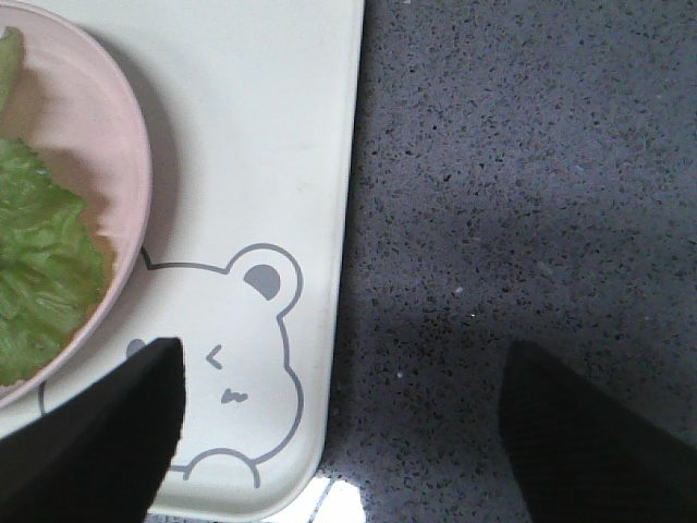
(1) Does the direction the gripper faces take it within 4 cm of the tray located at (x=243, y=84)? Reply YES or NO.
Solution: NO
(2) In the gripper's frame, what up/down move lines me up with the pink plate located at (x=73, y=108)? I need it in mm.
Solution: up: 38 mm
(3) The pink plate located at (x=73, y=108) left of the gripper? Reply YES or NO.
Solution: YES
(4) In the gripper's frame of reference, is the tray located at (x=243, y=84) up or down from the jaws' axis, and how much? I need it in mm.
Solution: up: 49 mm
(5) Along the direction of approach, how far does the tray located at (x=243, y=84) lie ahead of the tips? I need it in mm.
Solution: 169 mm
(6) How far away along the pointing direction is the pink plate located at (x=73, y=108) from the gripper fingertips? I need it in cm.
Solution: 17 cm
